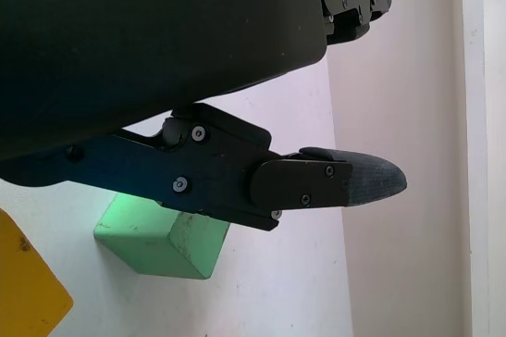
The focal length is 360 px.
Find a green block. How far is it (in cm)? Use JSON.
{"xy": [162, 239], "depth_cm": 15.7}
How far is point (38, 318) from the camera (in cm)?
10.7
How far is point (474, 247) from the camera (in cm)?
50.7
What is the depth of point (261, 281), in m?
0.353
